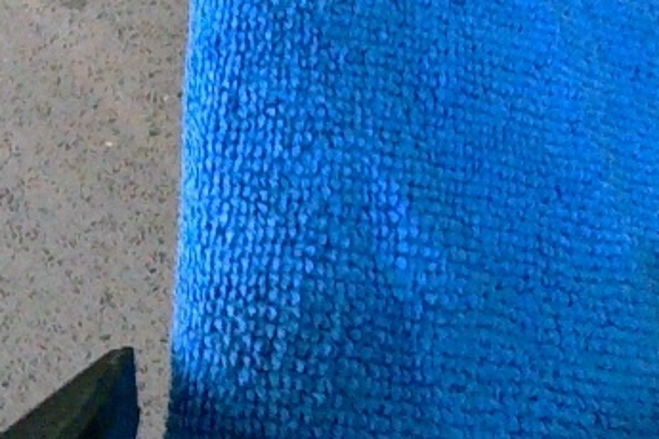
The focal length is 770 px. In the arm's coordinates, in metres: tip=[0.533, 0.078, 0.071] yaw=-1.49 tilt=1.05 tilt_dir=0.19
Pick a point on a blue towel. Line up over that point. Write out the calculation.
Blue towel: at (468, 319)
Spot straight below the gripper: (431, 381)
Offset right in the image ≈ 0.005 m
Offset up in the image ≈ 0.005 m
Image right, in the arm's axes = (cos(yaw), sin(yaw)) = (cos(-1.49), sin(-1.49)) = (0.081, -0.997)
Image up, in the arm's axes = (-sin(yaw), cos(yaw)) = (0.997, 0.081)
Move = offset right · image right + offset up · image up = 0.005 · (0.081, -0.997) + 0.005 · (0.997, 0.081) = (0.005, -0.005) m
New position = tip + move = (0.533, 0.078) + (0.005, -0.005) = (0.538, 0.073) m
Length of the move = √(0.005² + (-0.005)²) = 0.007 m
Lined up before the move (within 0.02 m)? 0.007 < 0.02, so yes
